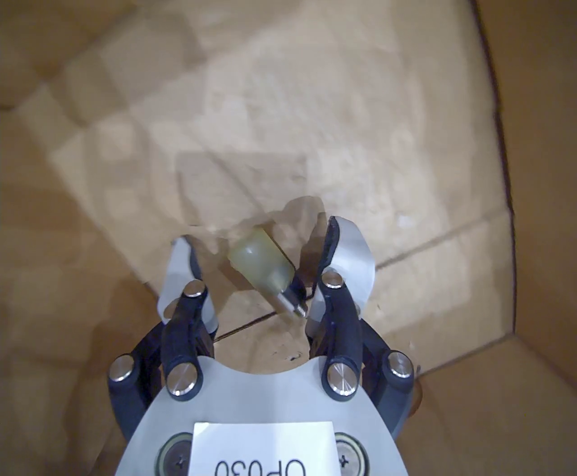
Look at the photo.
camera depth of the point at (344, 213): 59.4 centimeters
